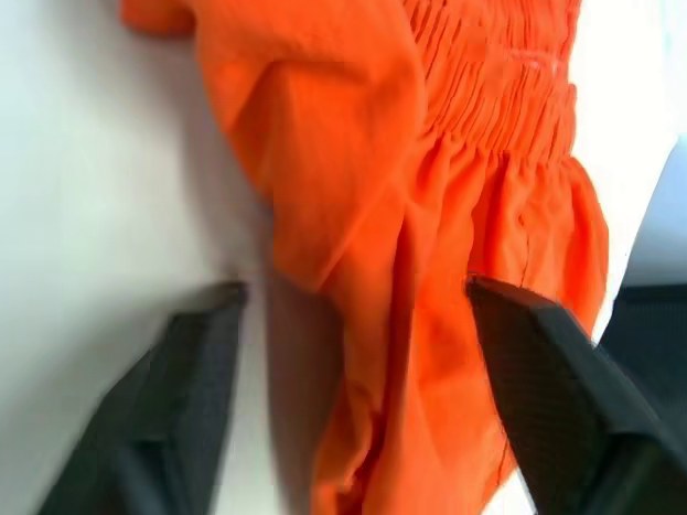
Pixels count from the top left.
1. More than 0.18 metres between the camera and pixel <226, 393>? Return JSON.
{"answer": false}
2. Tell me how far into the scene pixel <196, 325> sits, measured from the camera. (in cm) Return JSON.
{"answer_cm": 7.3}
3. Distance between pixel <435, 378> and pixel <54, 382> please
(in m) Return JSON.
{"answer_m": 0.091}
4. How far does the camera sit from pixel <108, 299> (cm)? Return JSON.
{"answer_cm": 8.4}
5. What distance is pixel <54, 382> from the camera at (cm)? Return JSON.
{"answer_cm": 7.6}
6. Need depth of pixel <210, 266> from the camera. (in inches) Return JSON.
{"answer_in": 3.8}
